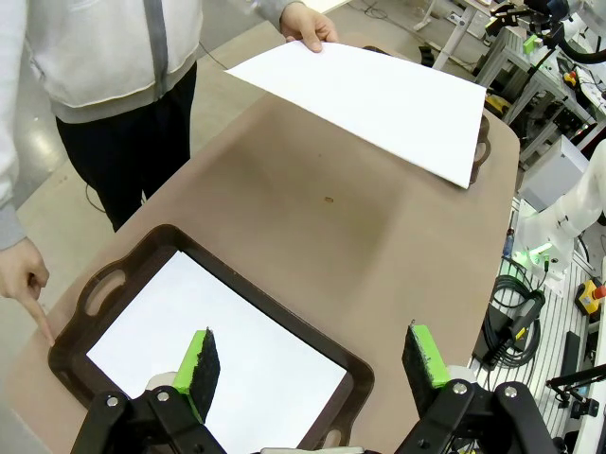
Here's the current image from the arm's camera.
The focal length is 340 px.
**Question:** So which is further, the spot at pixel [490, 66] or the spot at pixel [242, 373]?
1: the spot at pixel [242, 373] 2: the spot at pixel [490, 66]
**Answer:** 2

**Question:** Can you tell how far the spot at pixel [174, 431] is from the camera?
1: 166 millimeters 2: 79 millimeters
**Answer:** 2

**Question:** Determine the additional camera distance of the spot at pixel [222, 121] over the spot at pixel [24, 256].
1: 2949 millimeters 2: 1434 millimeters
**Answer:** 2

